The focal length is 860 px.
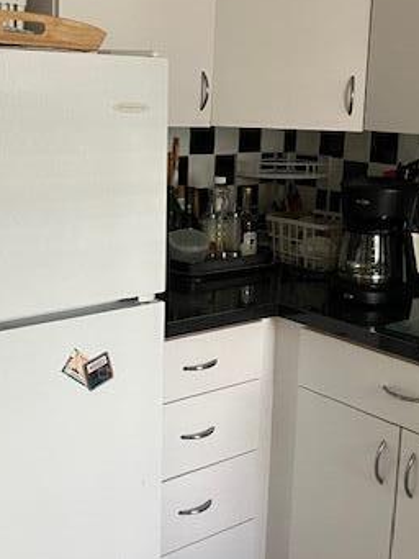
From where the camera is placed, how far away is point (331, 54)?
2.27 metres

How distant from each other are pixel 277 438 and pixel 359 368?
14.2 inches

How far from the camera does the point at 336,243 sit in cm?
252

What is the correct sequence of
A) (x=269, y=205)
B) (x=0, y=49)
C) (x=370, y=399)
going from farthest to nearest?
(x=269, y=205), (x=370, y=399), (x=0, y=49)

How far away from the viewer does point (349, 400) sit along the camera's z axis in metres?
2.09

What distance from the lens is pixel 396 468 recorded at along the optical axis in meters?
2.00

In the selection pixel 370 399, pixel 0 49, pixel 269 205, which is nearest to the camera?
pixel 0 49

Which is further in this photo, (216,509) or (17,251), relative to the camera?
(216,509)

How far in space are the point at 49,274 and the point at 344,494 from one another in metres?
0.99

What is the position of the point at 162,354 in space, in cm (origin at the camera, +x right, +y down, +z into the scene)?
(-10, 16, 187)

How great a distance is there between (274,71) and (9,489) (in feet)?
4.20

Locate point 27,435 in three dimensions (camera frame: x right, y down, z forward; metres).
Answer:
(-0.33, 0.28, 1.59)

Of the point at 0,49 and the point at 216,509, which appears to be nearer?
the point at 0,49

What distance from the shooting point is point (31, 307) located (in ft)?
5.08

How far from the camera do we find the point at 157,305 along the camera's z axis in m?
1.75

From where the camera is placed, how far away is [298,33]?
7.42 ft

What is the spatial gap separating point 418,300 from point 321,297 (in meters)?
0.26

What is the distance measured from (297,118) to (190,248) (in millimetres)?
453

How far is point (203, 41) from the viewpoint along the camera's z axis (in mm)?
2241

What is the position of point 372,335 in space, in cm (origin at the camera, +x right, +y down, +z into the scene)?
(37, 13, 200)

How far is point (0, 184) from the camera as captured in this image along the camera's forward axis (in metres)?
1.46

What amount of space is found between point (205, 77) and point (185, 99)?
9cm
